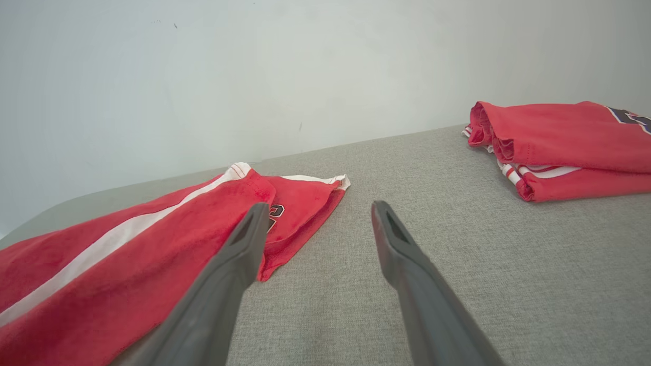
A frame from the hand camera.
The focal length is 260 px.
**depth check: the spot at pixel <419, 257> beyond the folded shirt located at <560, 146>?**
no

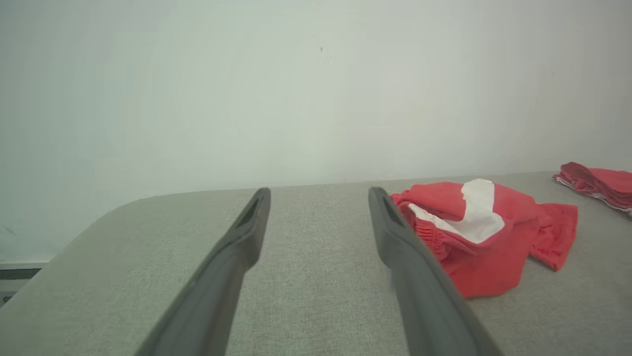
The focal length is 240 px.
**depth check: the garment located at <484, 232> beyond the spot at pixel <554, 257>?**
no

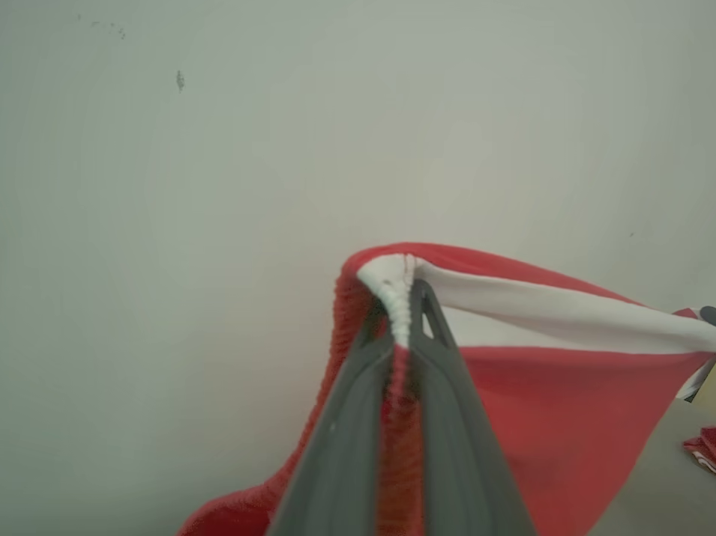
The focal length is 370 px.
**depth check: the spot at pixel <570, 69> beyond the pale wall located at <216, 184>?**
yes

